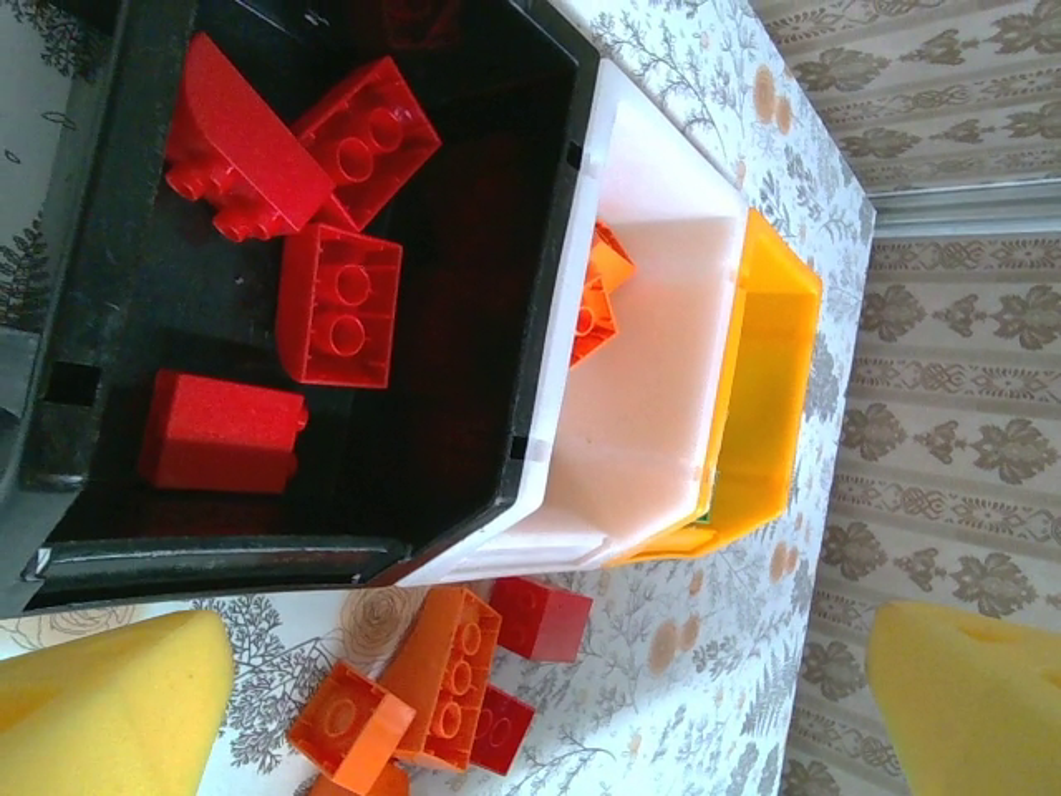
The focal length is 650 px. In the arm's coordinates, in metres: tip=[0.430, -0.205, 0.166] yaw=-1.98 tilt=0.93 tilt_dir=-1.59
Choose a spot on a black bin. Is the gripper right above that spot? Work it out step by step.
Black bin: pixel (481, 249)
Spot straight below the gripper: (176, 487)
Offset right in the picture ≈ 0.082 m
Offset up in the picture ≈ 0.065 m
Picture right, in the arm's axes = (cos(yaw), sin(yaw)) = (cos(-1.98), sin(-1.98)) = (-0.398, -0.917)
Picture up, in the arm's axes = (-sin(yaw), cos(yaw)) = (0.917, -0.398)
Move = offset right × picture right + offset up × picture up = 0.082 × (-0.398, -0.917) + 0.065 × (0.917, -0.398) = (0.027, -0.101) m
Target = tip + move = (0.430, -0.205) + (0.027, -0.101) = (0.457, -0.306) m
Distance to move = √(0.027² + (-0.101)²) = 0.105 m
Lined up (within 0.02 m)? 0.105 ≥ 0.02, so no
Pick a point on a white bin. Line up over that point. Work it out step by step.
White bin: pixel (663, 382)
Spot straight below the gripper: (176, 487)
Offset right in the picture ≈ 0.192 m
Offset up in the picture ≈ 0.012 m
Picture right, in the arm's axes = (cos(yaw), sin(yaw)) = (cos(-1.98), sin(-1.98)) = (-0.398, -0.917)
Picture up, in the arm's axes = (-sin(yaw), cos(yaw)) = (0.917, -0.398)
Move = offset right × picture right + offset up × picture up = 0.192 × (-0.398, -0.917) + 0.012 × (0.917, -0.398) = (-0.065, -0.181) m
Target = tip + move = (0.430, -0.205) + (-0.065, -0.181) = (0.365, -0.386) m
Distance to move = √((-0.065)² + (-0.181)²) = 0.192 m
Lined up before moving (within 0.02 m)? 0.192 ≥ 0.02, so no
